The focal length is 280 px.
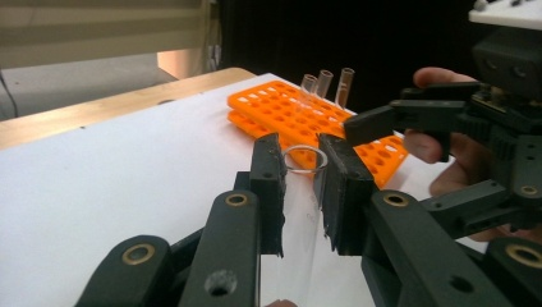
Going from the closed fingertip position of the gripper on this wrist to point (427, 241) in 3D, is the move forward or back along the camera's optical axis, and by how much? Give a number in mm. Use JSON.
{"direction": "back", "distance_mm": 59}

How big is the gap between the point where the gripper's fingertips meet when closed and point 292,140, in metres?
0.240

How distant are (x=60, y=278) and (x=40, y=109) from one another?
1772 mm

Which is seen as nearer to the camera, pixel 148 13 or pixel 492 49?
pixel 492 49

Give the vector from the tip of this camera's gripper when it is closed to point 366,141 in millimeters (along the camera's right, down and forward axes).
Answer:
(64, -15, 102)

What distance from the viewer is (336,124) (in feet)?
1.257

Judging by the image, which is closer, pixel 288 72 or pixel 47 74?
pixel 288 72

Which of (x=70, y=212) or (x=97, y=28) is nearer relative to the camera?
(x=70, y=212)

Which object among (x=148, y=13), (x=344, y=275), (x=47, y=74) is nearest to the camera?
(x=344, y=275)

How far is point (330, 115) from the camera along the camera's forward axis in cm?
40.5

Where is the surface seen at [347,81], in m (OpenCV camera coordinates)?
(0.105, -0.097, 0.374)

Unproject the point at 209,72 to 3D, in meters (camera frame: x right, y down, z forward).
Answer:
(-0.419, -0.556, 1.916)

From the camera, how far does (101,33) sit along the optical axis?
138.6 centimetres

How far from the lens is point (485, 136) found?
17.4cm

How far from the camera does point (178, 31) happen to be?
1678 millimetres

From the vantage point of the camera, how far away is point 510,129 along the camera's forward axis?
0.520ft

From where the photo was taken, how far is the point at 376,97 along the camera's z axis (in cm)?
111.8

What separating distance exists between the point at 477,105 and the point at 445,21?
91.2 cm

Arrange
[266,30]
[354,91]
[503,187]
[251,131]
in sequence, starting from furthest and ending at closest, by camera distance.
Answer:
1. [266,30]
2. [354,91]
3. [251,131]
4. [503,187]

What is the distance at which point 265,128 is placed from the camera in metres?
0.397

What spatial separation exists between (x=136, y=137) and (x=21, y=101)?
174.8cm

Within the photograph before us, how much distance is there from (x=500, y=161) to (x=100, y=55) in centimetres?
171.4

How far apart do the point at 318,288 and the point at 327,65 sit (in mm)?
1134

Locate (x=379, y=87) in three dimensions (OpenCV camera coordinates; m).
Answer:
(0.435, -0.258, 1.097)

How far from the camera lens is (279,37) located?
136.2cm

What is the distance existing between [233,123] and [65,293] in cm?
29.2

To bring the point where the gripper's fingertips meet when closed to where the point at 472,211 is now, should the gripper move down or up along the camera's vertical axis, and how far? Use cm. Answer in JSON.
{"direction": "down", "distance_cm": 1.9}
